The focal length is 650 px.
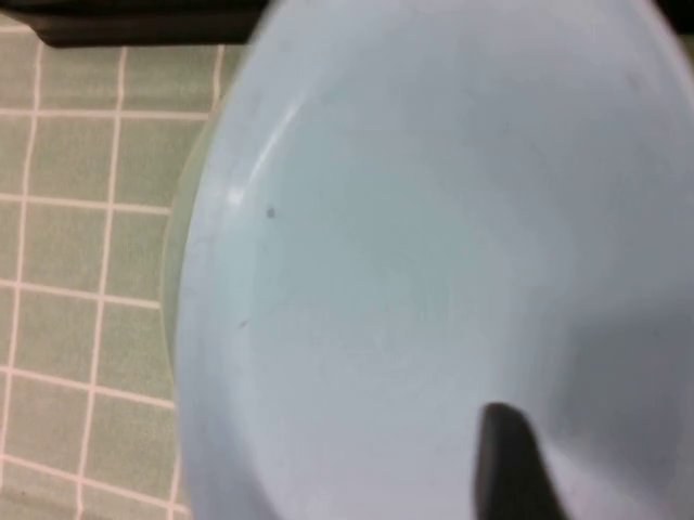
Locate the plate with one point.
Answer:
[434,237]

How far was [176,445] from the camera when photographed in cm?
27.9

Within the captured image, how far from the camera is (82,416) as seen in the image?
296 mm

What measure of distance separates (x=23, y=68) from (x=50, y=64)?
1.7 cm

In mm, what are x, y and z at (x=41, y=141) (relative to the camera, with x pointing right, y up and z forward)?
(-137, 59, 306)

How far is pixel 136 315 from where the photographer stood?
0.940 ft

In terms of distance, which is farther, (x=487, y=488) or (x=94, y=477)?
(x=94, y=477)

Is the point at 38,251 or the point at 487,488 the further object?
the point at 38,251

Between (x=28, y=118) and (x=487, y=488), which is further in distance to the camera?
(x=28, y=118)

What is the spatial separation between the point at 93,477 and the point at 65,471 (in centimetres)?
1.6

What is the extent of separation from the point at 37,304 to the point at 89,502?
0.305 feet

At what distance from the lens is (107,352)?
11.48 inches

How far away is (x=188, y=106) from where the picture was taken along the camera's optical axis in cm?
27.8

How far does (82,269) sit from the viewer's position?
0.974ft

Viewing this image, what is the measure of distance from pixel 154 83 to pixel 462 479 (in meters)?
0.22

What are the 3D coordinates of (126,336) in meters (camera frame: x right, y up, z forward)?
(-0.093, -0.030, 0.288)

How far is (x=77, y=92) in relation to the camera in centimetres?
29.9

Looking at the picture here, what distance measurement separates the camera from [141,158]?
0.29 m
